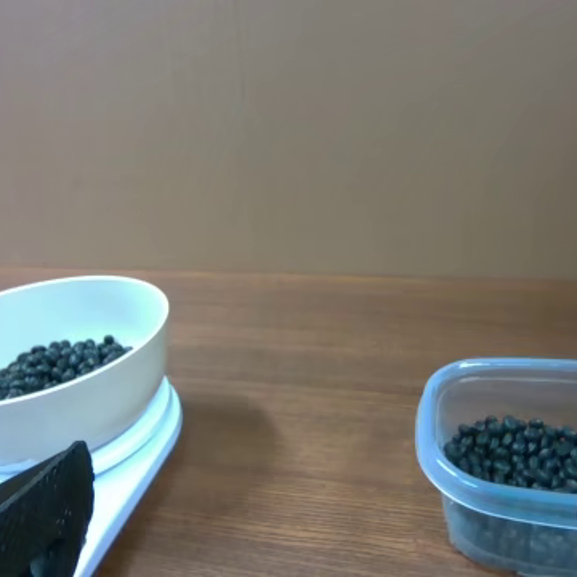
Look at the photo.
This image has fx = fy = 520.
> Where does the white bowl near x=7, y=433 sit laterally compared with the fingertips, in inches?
Probably 7.1 inches to the left.
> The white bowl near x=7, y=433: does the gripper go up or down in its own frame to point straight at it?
It's down in the gripper's frame.
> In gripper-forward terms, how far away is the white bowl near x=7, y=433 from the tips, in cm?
Something like 14.3 centimeters.
